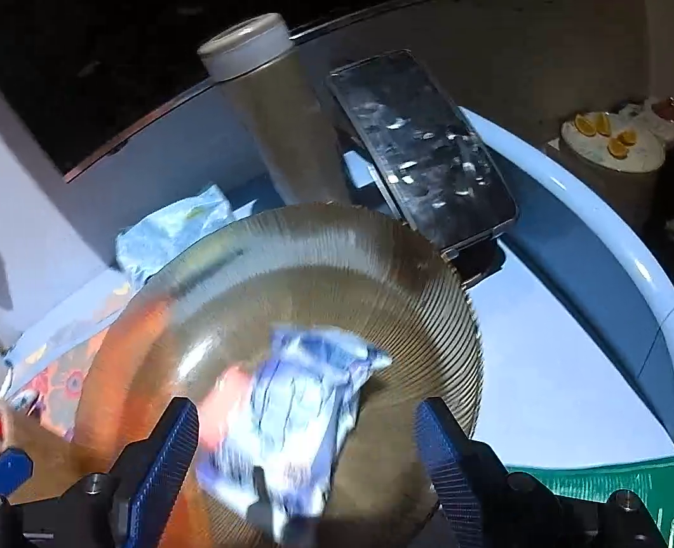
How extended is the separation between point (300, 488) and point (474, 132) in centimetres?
25.8

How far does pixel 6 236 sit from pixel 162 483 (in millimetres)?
529

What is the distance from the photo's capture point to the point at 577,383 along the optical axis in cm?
20.5

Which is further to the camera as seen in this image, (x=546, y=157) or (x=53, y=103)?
(x=53, y=103)

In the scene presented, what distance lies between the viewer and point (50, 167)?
1.232 feet

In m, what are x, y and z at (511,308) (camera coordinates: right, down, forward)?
(0.124, 0.023, 0.257)

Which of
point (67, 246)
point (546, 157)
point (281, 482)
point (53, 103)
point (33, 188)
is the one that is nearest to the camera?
point (281, 482)

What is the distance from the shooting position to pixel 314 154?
1.044 ft

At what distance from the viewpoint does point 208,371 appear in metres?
0.300

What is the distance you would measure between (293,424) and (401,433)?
68 mm

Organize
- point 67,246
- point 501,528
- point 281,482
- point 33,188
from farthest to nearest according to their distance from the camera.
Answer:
point 67,246 → point 33,188 → point 281,482 → point 501,528

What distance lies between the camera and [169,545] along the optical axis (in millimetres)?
198

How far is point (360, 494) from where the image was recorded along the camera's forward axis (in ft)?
0.673

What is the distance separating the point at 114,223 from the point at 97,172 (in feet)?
0.257

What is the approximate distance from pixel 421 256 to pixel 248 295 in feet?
0.521

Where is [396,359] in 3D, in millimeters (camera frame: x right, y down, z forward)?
(41, 58, 260)

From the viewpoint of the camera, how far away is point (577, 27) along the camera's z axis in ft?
1.563

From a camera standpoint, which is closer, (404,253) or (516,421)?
(516,421)

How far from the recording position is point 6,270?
1.383ft

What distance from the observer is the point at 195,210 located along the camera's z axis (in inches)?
14.43

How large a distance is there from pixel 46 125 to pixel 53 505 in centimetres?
35.0

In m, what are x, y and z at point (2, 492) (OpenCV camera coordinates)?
(-0.152, 0.098, 0.108)

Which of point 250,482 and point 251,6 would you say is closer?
point 250,482
